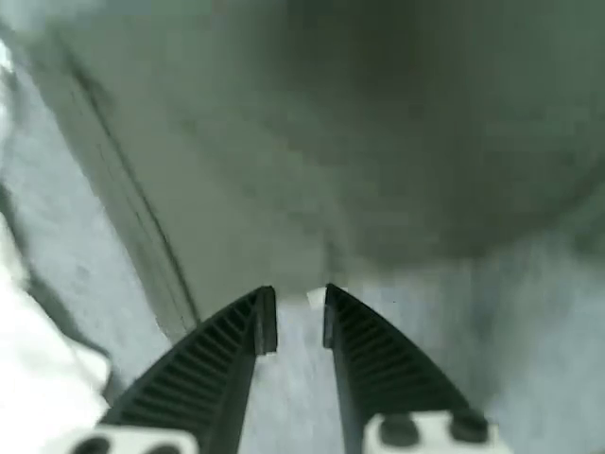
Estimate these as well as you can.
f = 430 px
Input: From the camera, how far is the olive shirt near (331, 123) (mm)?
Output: 201 millimeters
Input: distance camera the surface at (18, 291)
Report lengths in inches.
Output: 8.3 inches
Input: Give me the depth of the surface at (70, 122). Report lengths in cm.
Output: 20.2 centimeters
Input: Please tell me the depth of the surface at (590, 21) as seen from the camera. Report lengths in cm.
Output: 18.6 centimeters
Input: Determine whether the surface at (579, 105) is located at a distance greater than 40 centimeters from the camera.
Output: no
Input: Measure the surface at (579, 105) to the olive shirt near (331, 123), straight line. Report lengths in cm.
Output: 11.4 centimeters
